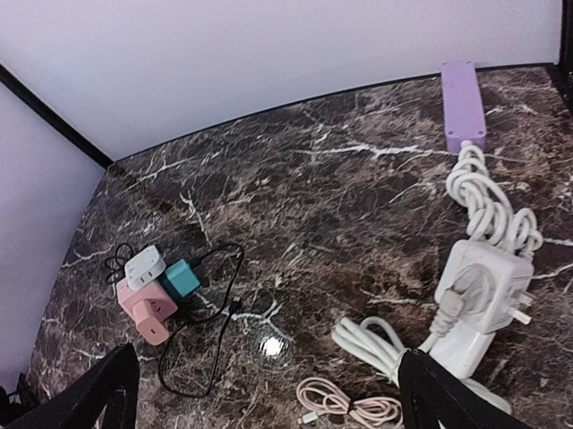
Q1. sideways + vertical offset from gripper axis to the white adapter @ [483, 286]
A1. Right: 14.0 cm; down: 3.2 cm.

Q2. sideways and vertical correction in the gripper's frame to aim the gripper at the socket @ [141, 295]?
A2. Left: 17.4 cm; down: 15.7 cm.

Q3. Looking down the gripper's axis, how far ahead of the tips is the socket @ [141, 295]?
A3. 21.3 cm.

